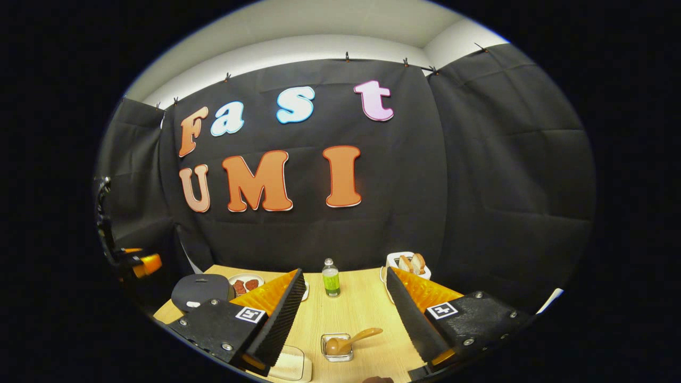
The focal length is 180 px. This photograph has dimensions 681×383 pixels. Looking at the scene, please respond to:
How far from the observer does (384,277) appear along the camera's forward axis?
65.6 centimetres

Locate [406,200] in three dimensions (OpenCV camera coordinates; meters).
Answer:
(0.303, 0.033, 0.780)

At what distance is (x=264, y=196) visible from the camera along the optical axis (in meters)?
0.72

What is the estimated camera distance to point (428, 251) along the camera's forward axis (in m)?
0.82

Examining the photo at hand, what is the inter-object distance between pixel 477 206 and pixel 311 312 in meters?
0.82

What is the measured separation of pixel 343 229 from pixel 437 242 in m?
0.54

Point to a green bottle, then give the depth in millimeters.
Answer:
(330, 279), 529 millimeters

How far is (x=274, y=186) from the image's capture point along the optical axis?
28.33 inches

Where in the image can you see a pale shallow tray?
(290, 364)

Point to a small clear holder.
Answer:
(337, 354)

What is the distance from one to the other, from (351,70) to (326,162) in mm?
608

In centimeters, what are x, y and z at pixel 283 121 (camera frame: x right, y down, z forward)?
(-27.8, -38.6, 68.7)

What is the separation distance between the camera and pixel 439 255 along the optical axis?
81.1cm

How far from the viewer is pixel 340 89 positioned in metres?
0.69

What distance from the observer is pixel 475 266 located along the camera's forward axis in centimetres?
54.1

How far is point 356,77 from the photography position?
2.245ft

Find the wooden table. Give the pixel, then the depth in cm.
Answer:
[362,314], 43.6 cm

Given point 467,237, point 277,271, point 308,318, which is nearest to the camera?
point 308,318

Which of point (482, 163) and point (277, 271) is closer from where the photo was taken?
point (482, 163)

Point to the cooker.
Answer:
(199, 292)

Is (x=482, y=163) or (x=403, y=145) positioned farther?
(x=403, y=145)

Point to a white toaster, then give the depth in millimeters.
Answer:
(395,259), 566 millimeters

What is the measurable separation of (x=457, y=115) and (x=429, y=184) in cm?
44.2
